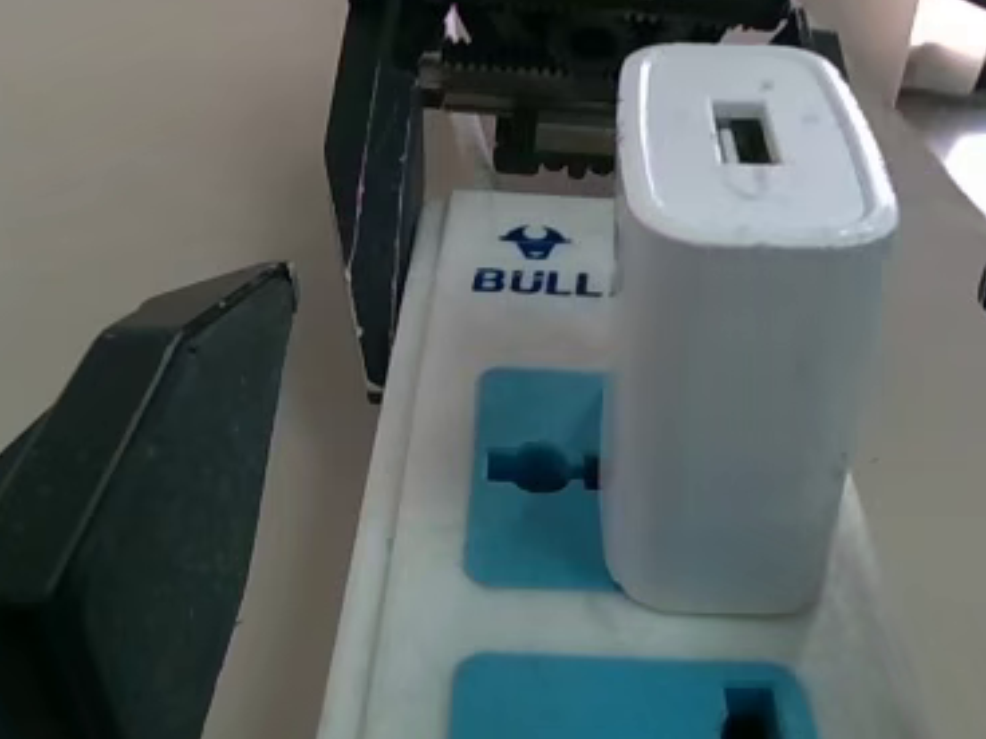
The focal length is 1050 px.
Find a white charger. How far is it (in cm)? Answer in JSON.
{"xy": [740, 354], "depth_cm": 9.3}
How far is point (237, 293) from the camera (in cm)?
9.2
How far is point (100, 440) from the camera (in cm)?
6.7
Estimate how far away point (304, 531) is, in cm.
15.5
